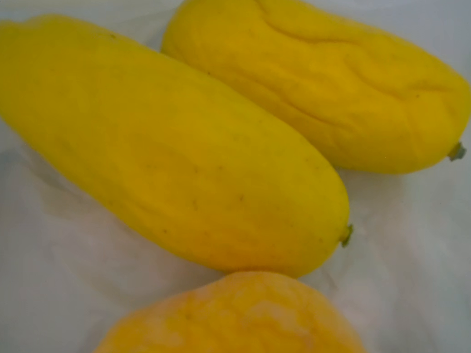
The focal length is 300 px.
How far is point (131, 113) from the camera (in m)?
0.080
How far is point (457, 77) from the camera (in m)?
0.104
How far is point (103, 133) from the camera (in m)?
0.080
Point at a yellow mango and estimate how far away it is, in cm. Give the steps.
Location: (374, 100)
Edges: (170, 22), (459, 138)
Size in pixels = √((459 - 170)² + (138 - 22)²) = 311 px
Actual size ≈ 10.5 cm
Distance = focal length × actual size / size in pixels = 300 × 10.5 / 311 = 10.1 cm
